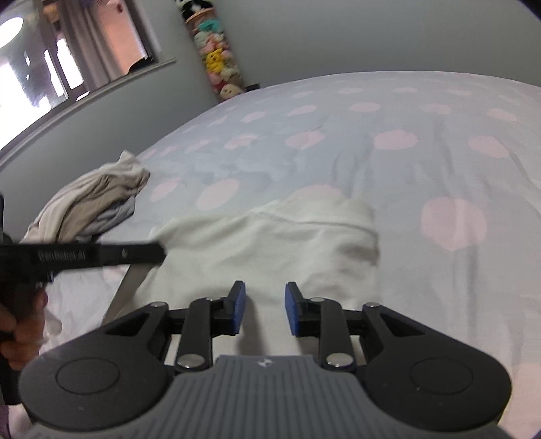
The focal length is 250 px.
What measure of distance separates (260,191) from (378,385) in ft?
0.91

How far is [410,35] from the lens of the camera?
108.1cm

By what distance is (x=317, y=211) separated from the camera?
0.20 m

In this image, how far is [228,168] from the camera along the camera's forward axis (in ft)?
1.32

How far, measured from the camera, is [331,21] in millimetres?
1297

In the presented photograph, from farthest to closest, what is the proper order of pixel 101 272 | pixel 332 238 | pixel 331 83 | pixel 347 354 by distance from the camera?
1. pixel 331 83
2. pixel 101 272
3. pixel 332 238
4. pixel 347 354

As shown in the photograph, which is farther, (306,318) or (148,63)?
(148,63)

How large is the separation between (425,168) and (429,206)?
0.236 feet

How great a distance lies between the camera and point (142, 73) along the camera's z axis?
150.1cm

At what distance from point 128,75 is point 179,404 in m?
2.09

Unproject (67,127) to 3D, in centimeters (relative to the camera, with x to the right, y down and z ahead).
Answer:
(-129.2, -63.0, 110.0)

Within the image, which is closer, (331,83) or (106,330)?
(106,330)

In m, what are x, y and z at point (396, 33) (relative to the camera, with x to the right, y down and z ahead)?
(0.826, -1.276, 1.128)

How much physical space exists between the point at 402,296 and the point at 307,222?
9.4 cm

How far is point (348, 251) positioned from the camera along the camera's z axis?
0.553ft

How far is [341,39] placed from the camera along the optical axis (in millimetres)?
1364

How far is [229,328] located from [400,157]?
0.28m

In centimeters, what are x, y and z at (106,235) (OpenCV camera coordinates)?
(-30.4, 1.6, 39.1)

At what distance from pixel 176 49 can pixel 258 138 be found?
6.672 feet

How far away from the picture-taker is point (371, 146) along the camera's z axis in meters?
0.32

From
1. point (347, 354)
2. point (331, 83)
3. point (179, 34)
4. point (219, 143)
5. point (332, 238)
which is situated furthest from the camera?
point (179, 34)

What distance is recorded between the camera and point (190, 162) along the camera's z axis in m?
0.50
